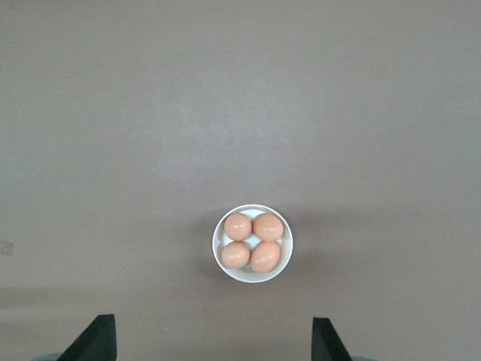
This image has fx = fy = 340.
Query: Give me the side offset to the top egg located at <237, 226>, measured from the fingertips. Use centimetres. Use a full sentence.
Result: Compared with the fingertips, the top egg located at <237, 226> sits off to the side by 1.3 cm right.
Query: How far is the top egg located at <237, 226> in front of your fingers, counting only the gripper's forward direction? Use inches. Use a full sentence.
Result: In the gripper's forward direction, the gap from the tips to the top egg located at <237, 226> measures 12.8 in.
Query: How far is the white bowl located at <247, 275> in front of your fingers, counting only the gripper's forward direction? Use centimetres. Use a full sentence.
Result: In the gripper's forward direction, the gap from the tips to the white bowl located at <247, 275> measures 33.7 cm.
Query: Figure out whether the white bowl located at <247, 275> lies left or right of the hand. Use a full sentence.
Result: Measured against the claw, the white bowl located at <247, 275> lies right.
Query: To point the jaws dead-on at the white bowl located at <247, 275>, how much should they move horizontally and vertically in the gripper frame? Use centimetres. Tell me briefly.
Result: Go 2.7 cm right and 9.0 cm down.
